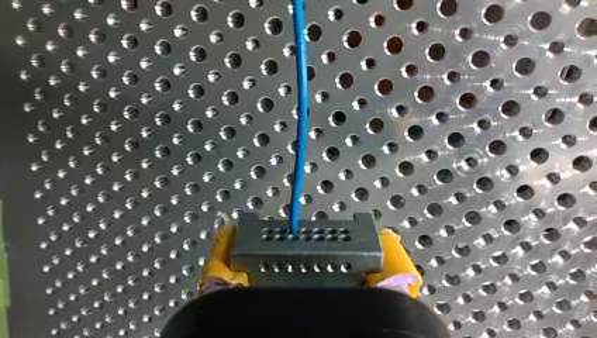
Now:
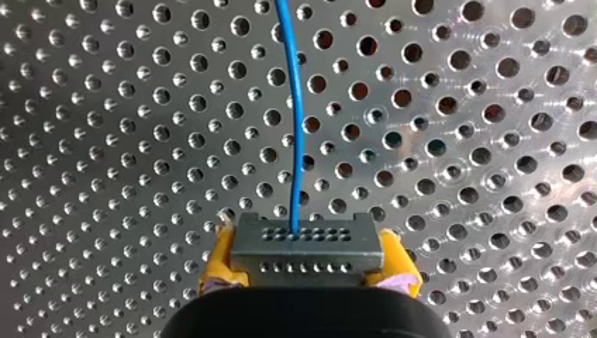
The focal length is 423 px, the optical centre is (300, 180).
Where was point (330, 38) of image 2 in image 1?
[357, 37]
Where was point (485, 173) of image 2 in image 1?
[500, 164]
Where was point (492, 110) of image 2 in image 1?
[508, 105]
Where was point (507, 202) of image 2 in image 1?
[520, 190]
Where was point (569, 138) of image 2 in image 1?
[579, 132]
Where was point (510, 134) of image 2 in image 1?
[524, 127]
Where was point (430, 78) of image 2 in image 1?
[452, 75]
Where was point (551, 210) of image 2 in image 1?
[560, 198]
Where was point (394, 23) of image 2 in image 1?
[419, 24]
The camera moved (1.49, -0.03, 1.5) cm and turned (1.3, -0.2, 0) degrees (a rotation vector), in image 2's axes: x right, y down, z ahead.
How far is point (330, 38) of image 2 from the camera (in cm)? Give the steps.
In image 1: (357, 37)
Lens distortion: small
Corrected for the turn = (357, 37) rotated by (-1.3, 0.2, 0) degrees = (358, 48)
Shift in x = 358 - 330 = 28 px
Pixels from centre = 358 - 300 = 58 px
Depth = (focal length * move right - pixels from centre * move ahead) / shift = (423 * 1.49 - 58 * 1.5) / 28 = (630.27 - 87) / 28 = 543.27 / 28 = 19.4 cm
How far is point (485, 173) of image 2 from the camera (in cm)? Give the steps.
In image 1: (500, 164)
Lens distortion: small
Corrected for the turn = (500, 164) rotated by (-1.3, 0.2, 0) degrees = (502, 174)
Shift in x = 502 - 485 = 17 px
Pixels from centre = 502 - 300 = 202 px
Depth = (focal length * move right - pixels from centre * move ahead) / shift = (423 * 1.49 - 202 * 1.5) / 17 = (630.27 - 303) / 17 = 327.27 / 17 = 19.3 cm
